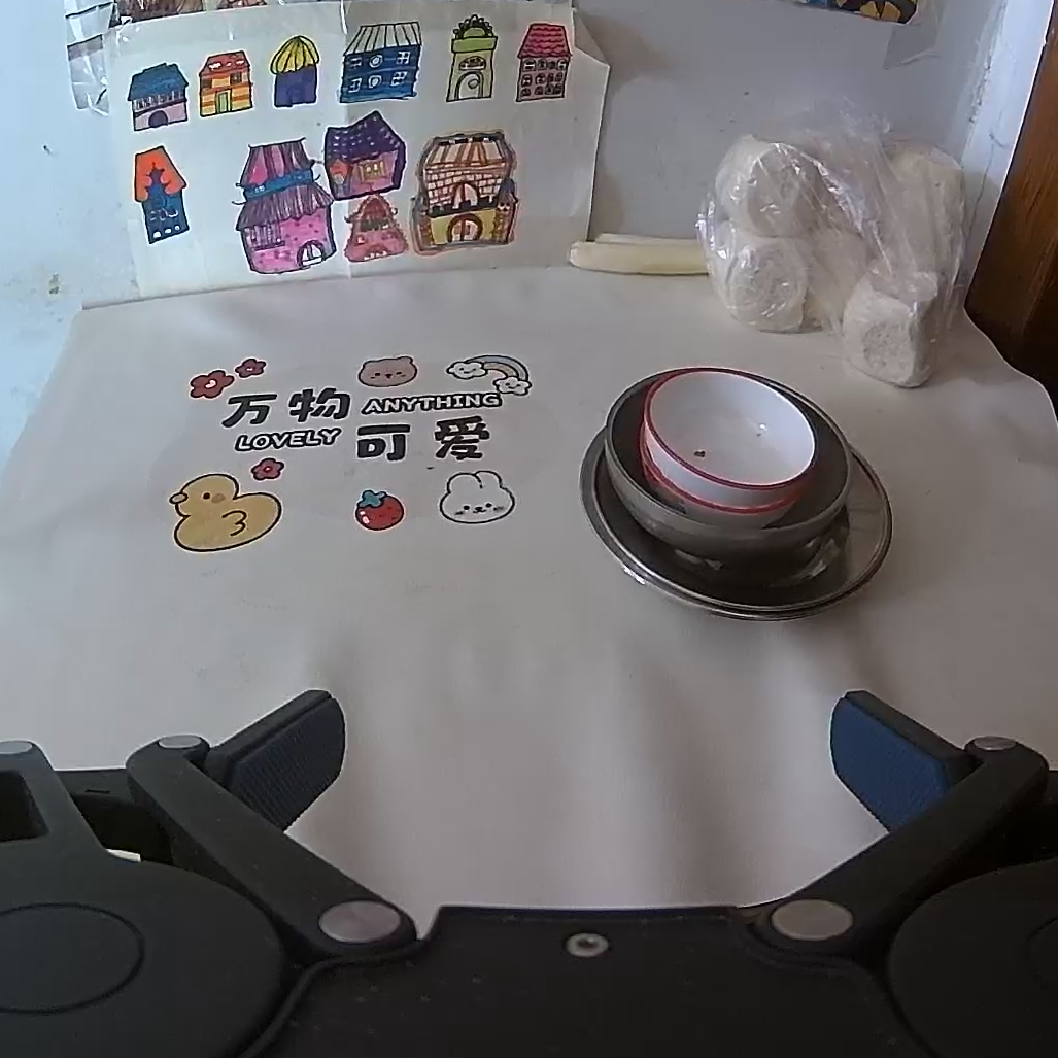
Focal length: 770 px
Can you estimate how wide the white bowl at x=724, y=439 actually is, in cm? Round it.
Side to side, the width of the white bowl at x=724, y=439 is about 9 centimetres.
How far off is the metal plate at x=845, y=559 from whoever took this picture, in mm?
The range from the camera to the metal plate at x=845, y=559 is 378 millimetres.
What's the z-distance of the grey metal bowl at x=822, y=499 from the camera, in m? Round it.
From where the picture was taken, the grey metal bowl at x=822, y=499 is about 0.36 metres away.
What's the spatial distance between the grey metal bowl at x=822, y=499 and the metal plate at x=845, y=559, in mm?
The vector from the grey metal bowl at x=822, y=499 to the metal plate at x=845, y=559 has a length of 38 millimetres.
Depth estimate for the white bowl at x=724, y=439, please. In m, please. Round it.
The depth of the white bowl at x=724, y=439 is 0.38 metres.
